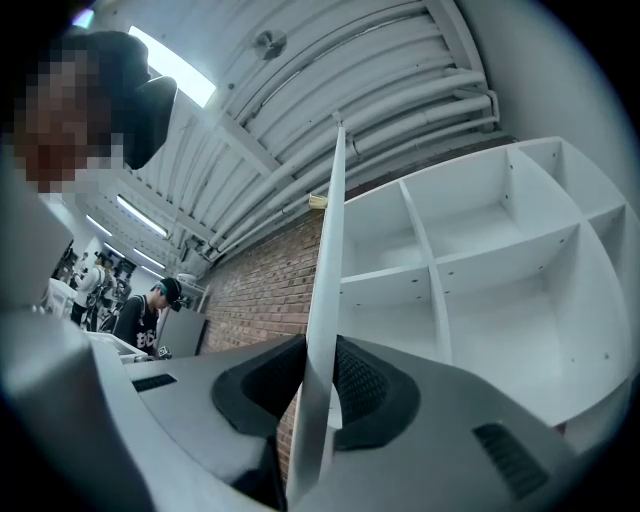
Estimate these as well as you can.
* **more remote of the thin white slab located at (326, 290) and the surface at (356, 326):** surface at (356, 326)
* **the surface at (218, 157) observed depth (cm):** 129.3
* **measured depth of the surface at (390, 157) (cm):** 89.1
